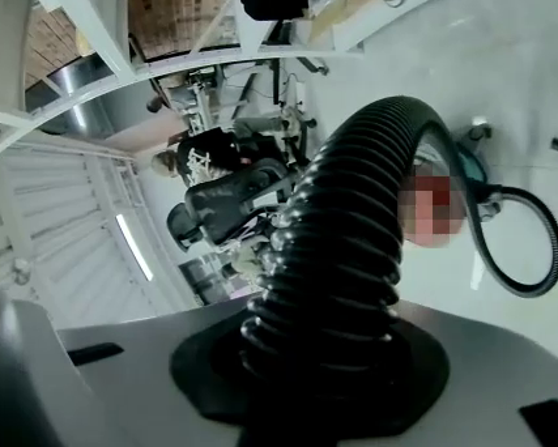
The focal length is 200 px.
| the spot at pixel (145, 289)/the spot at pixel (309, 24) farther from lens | spot at pixel (145, 289) |
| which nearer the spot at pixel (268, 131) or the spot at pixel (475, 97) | spot at pixel (475, 97) |
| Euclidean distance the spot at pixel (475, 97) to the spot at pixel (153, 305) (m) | 5.08 |
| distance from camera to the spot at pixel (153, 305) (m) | 3.72 |
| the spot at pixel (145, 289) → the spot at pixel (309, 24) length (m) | 4.67 |
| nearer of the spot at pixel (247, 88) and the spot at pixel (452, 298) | spot at pixel (452, 298) |
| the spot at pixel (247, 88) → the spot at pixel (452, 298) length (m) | 3.17 |
